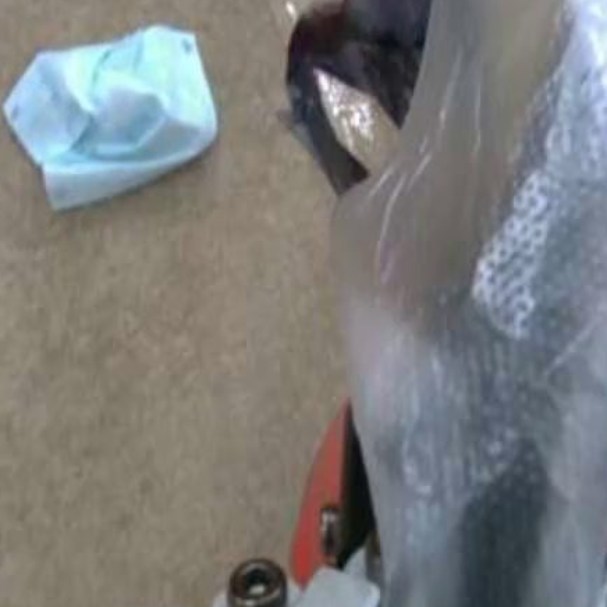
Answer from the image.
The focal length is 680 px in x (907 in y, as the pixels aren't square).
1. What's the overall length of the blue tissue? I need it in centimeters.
12.3 cm
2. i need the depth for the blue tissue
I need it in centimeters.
40.5 cm
